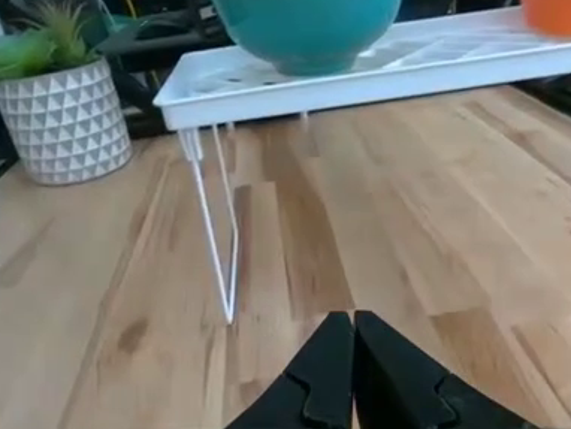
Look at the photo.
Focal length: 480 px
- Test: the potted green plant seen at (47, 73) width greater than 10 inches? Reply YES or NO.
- NO
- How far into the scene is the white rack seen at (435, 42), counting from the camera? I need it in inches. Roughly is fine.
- ~13 inches
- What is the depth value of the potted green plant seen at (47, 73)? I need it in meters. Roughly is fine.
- ~0.55 meters
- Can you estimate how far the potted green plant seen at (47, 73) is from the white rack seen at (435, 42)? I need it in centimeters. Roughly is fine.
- ~45 centimeters
